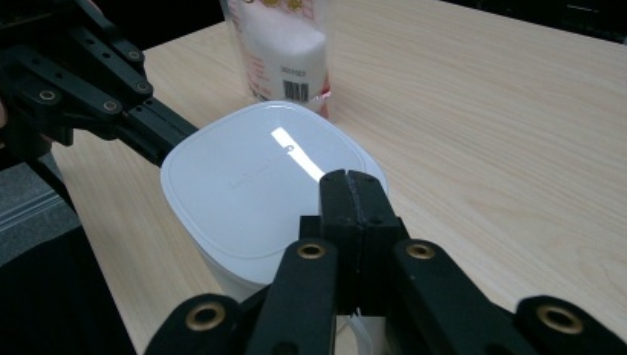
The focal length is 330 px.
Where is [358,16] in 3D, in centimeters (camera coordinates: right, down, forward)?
(7.3, -26.0, 53.4)

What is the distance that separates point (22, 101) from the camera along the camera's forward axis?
0.15 meters

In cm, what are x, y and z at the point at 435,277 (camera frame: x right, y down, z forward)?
(2.3, 1.9, 6.3)

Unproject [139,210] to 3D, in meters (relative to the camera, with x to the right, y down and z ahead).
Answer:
(-0.148, 0.028, 0.283)

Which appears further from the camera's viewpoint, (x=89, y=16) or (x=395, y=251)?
(x=89, y=16)

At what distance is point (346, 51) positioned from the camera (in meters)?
0.45

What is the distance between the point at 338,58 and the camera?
440mm

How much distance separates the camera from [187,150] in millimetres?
135

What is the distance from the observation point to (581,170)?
0.893 feet

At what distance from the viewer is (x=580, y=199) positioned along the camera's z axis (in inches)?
9.93

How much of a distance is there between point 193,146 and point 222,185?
2.9 cm

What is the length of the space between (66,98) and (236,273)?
0.408ft

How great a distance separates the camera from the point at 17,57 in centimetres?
14.5

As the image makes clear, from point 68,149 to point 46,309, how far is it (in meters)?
0.16

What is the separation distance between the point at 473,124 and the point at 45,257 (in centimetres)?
46.2

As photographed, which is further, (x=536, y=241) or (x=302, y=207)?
(x=536, y=241)

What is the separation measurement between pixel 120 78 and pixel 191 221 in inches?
4.22

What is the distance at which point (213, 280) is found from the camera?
0.761 ft

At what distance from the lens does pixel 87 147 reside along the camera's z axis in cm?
35.0

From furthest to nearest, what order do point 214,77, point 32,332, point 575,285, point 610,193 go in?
point 214,77, point 32,332, point 610,193, point 575,285

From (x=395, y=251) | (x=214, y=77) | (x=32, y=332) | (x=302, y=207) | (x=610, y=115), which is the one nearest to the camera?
(x=395, y=251)

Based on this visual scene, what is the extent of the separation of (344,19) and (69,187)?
17.44 inches
